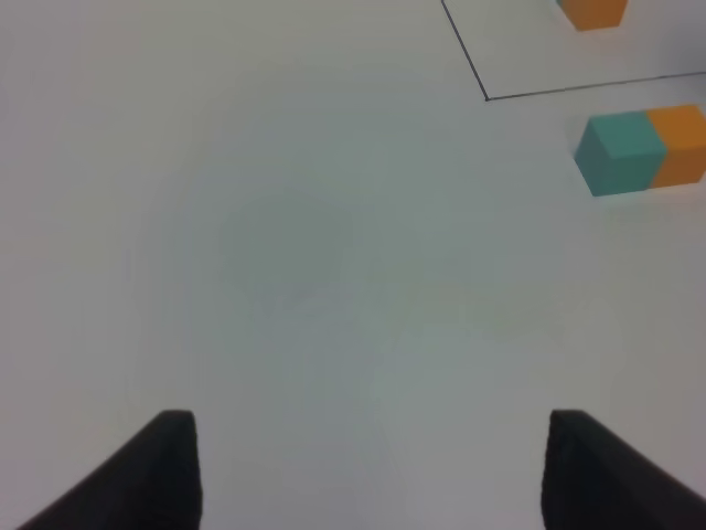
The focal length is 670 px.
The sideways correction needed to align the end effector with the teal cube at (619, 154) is 6.9 inches right.
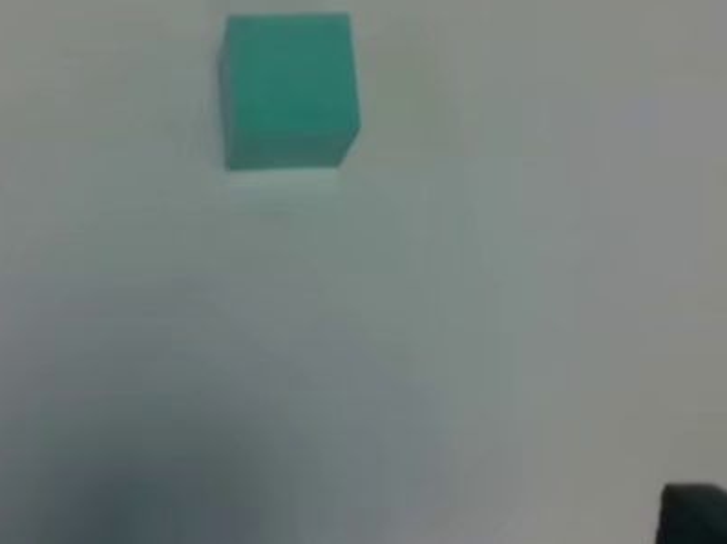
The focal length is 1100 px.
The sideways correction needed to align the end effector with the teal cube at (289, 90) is 0.2 inches left.
